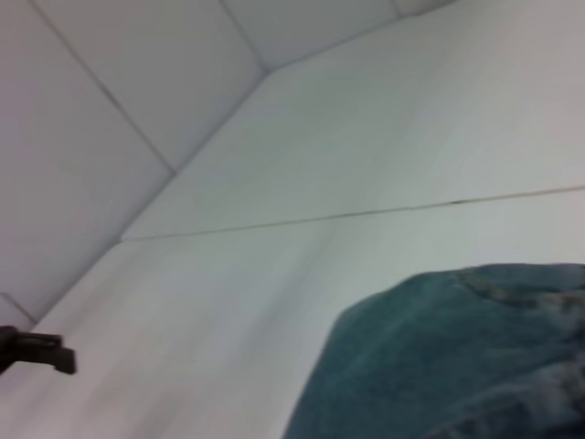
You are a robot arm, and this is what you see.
distance camera to the spot at pixel (166, 395) - 0.561m
the spot at pixel (87, 390) distance from lens - 0.662m
the spot at pixel (301, 88) range from camera - 1.097m
Distance (the spot at pixel (87, 390), the spot at pixel (166, 395)) - 0.156m
the spot at pixel (136, 173) vs the spot at pixel (570, 388) farther - The spot at pixel (136, 173)
measured depth of the spot at pixel (289, 236) - 0.673m
